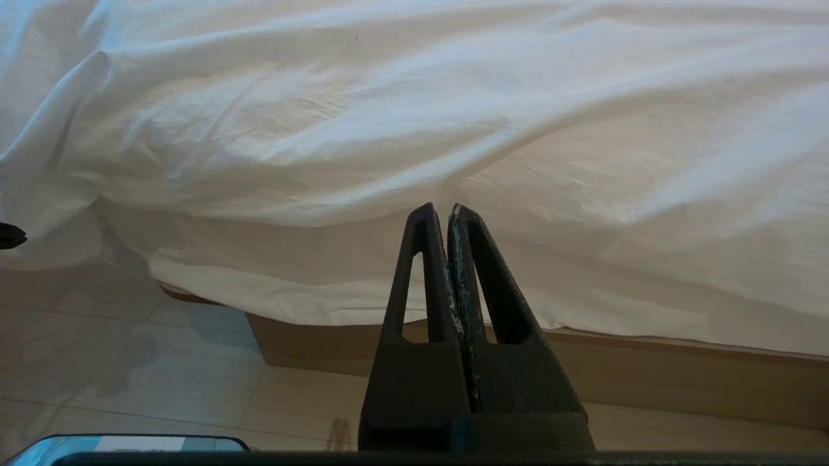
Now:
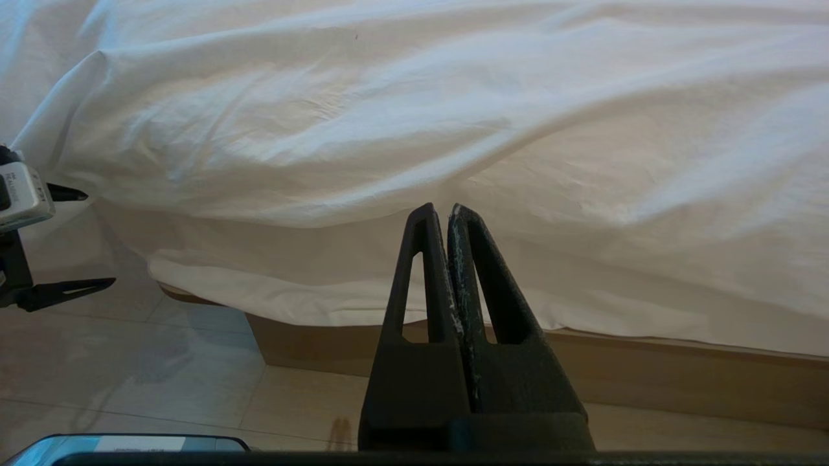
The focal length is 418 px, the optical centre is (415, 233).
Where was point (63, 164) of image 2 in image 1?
[64, 163]
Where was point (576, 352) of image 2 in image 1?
[576, 352]
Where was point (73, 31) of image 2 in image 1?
[74, 31]
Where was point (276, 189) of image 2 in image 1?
[277, 189]
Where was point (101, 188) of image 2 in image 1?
[102, 188]
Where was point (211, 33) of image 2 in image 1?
[212, 33]
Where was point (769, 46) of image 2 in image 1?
[768, 46]
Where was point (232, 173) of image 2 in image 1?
[233, 173]
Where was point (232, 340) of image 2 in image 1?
[232, 340]
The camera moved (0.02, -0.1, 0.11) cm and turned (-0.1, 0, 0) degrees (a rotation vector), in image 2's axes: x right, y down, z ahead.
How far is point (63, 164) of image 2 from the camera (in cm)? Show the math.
Match in image 1: (64, 163)
Lens distortion: small
Without the rotation = (64, 163) rotated by (0.1, 0, 0) degrees = (64, 162)
Parallax in y = 162 - 164 = -2 px, too small to triangulate
Depth ≈ 41.1 cm
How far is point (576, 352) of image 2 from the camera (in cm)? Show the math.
Match in image 1: (576, 352)
Lens distortion: small
Without the rotation = (576, 352) rotated by (0.1, 0, 0) degrees = (576, 351)
Parallax in y = 351 - 352 = -1 px, too small to triangulate
Depth ≈ 60.0 cm
